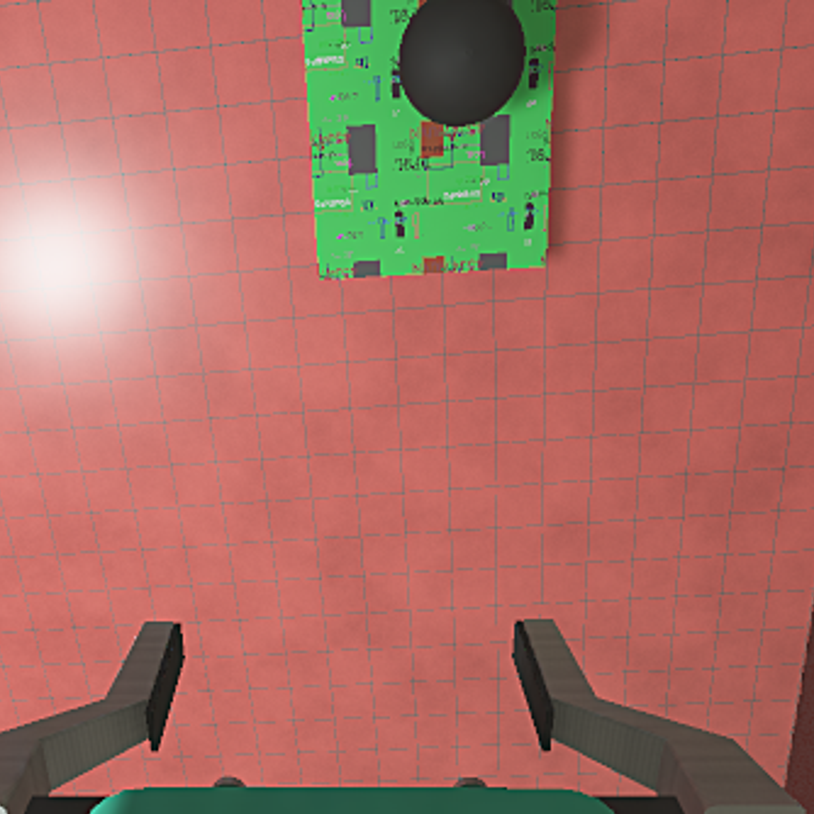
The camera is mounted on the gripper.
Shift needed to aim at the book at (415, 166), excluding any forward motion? 1.7 inches to the right and 3.0 inches up to line up with the book at (415, 166).
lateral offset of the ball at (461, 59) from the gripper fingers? 2.2 inches to the right.
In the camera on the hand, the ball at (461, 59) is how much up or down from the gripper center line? Looks like 5.1 inches up.
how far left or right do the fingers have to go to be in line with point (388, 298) Something like 1.2 inches to the right.
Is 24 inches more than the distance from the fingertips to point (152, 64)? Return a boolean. True
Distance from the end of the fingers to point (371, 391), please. I estimate 15.5 inches.
